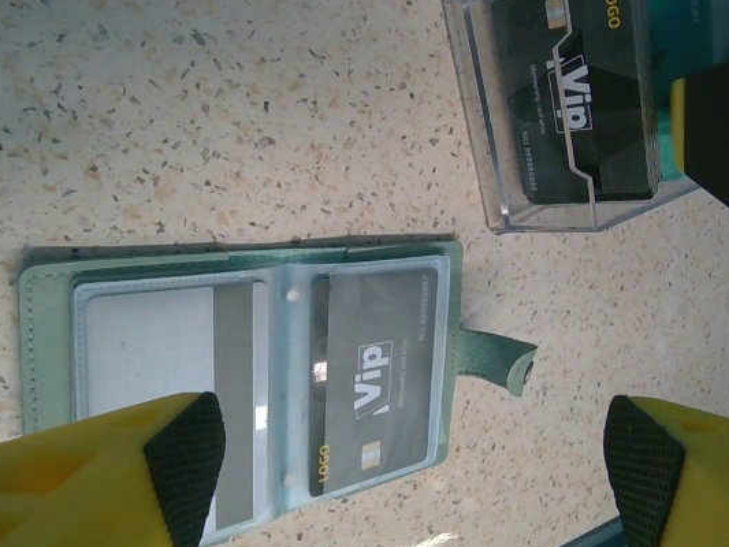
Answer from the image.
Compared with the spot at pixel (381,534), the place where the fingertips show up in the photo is higher.
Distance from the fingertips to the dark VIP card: 0.119 meters.
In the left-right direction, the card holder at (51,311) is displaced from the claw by 0.104 meters to the left.
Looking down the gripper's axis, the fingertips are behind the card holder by 0.054 meters.
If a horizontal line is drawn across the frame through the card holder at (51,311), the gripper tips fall below it.
